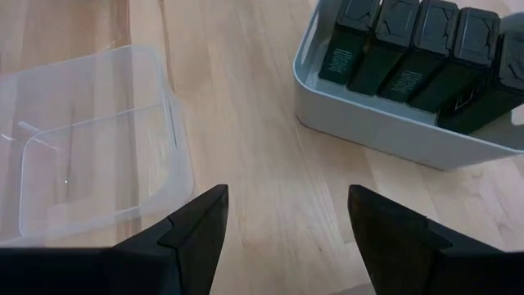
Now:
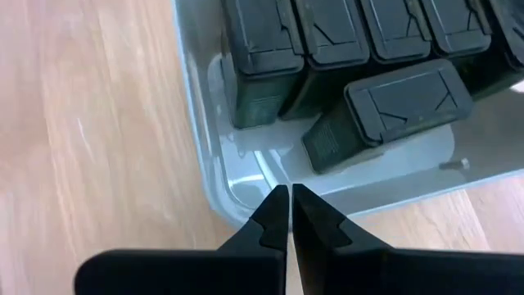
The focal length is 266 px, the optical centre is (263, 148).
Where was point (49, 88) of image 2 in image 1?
[213, 51]
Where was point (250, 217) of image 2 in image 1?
on the gripper
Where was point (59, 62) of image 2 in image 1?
[218, 38]
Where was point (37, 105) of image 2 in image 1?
[206, 60]
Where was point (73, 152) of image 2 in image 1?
[226, 85]
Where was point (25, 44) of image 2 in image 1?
[200, 29]
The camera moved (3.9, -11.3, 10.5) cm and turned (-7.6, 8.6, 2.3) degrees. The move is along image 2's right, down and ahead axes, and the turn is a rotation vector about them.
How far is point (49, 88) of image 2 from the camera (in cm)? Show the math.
In image 1: (213, 51)
Lens distortion: small
Corrected for the turn = (213, 51) rotated by (7.6, -8.6, -2.3) degrees = (160, 7)
Disparity in x = 160 - 49 = 111 px
Pixels from centre = 160 - 263 = -103 px
Depth = (focal length * move right - pixels from centre * move ahead) / disparity = (266 * 3.9 - (-103) * 10.5) / 111 = (1037.4 - (-1081.5)) / 111 = 2118.9 / 111 = 19.1 cm
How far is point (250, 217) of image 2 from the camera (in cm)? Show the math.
In image 1: it moves with the camera, so can't triangulate
Depth: about 7.5 cm
